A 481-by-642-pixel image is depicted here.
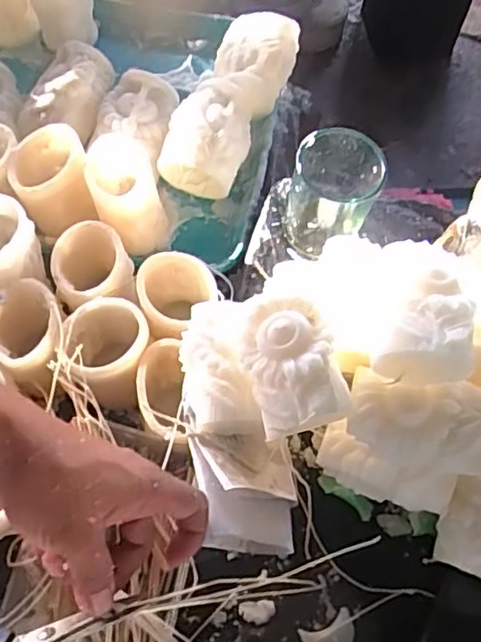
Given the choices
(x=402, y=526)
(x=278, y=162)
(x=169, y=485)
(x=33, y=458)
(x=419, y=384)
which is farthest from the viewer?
(x=278, y=162)

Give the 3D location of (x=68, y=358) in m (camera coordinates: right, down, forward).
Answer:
(-0.131, 0.029, 0.463)

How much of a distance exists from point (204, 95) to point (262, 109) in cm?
6.7

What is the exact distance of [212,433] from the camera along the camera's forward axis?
0.445 metres

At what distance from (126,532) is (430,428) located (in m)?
0.207

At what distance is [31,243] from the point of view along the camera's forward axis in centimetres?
50.8

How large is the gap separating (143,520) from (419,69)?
67.62 inches

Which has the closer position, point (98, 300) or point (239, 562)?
point (239, 562)

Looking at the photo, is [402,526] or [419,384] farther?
[402,526]

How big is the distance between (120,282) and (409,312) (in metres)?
0.237

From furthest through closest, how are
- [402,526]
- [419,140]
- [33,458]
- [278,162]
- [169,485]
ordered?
1. [419,140]
2. [278,162]
3. [402,526]
4. [169,485]
5. [33,458]

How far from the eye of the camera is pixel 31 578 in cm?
41.0

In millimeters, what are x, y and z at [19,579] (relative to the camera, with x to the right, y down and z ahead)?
(-150, 175, 409)

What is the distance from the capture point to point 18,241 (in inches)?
19.40

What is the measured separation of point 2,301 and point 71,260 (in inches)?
2.70

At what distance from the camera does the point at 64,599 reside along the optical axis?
0.405 metres

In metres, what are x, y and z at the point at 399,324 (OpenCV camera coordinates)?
(0.099, 0.003, 0.382)

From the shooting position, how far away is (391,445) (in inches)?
15.96

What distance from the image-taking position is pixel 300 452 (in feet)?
1.588

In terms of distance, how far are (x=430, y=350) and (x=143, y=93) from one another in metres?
0.409

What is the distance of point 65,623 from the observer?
1.171 feet

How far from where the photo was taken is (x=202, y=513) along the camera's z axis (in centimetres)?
37.7

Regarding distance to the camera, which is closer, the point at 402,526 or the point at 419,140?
the point at 402,526
